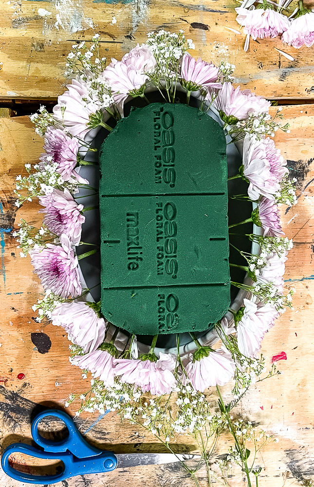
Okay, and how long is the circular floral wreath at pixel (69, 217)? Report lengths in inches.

12.7 in

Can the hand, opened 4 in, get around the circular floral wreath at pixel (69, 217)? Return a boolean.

false

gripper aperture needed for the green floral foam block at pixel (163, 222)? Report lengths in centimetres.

10.3 cm

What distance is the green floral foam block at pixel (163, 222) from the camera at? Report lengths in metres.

0.416 m

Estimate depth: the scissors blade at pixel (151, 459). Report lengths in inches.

20.0 in

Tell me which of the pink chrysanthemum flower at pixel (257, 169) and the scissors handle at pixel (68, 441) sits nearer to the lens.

the pink chrysanthemum flower

